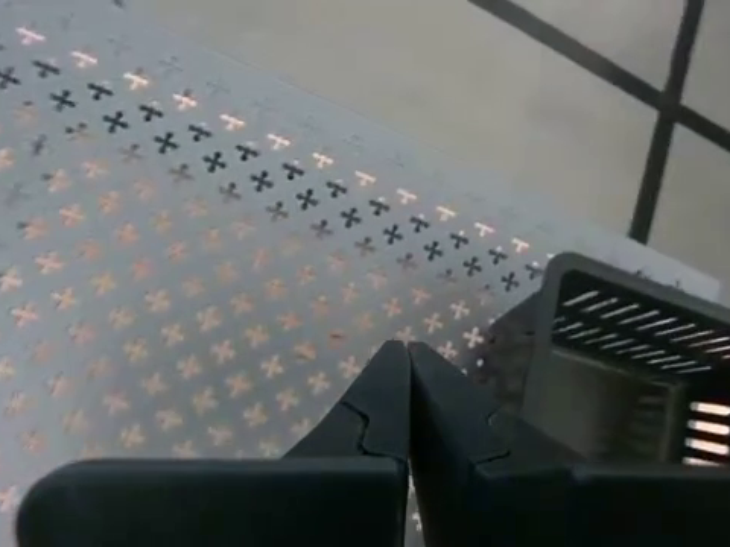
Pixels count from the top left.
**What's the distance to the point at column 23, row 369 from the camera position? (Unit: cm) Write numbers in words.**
Fourteen centimetres

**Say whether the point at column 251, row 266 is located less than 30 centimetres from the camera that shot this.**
Yes

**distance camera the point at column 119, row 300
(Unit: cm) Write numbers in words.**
Fifteen centimetres

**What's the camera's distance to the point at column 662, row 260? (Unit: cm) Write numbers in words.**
Twenty centimetres

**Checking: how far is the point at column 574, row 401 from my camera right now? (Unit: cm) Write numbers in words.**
Nineteen centimetres

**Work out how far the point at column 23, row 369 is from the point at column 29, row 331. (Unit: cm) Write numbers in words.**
One centimetre

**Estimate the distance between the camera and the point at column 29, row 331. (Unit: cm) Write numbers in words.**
Fourteen centimetres

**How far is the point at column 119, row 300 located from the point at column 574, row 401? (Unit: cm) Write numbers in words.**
Sixteen centimetres

